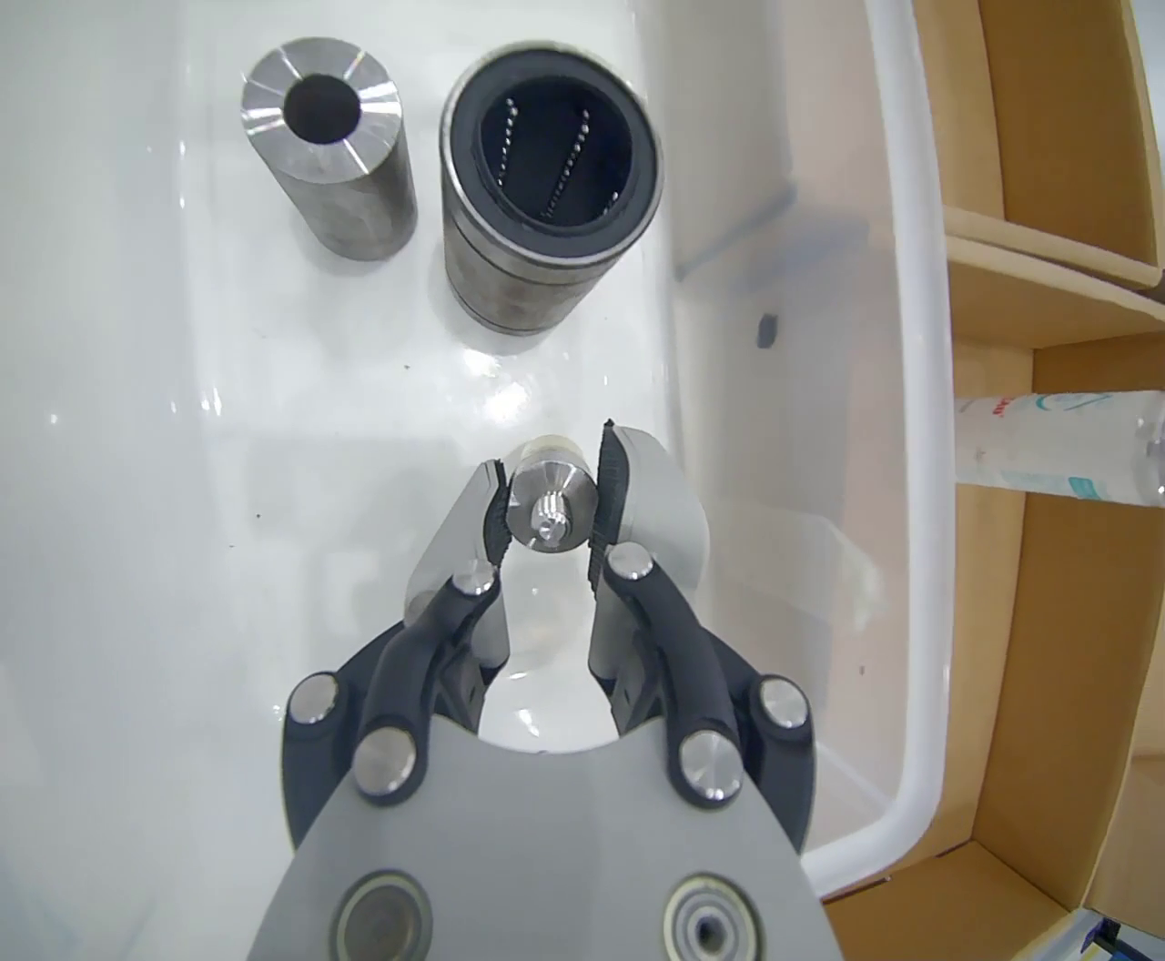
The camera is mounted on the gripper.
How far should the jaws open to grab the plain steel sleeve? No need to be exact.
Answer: 4 cm
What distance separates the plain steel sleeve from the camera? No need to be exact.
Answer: 10 cm
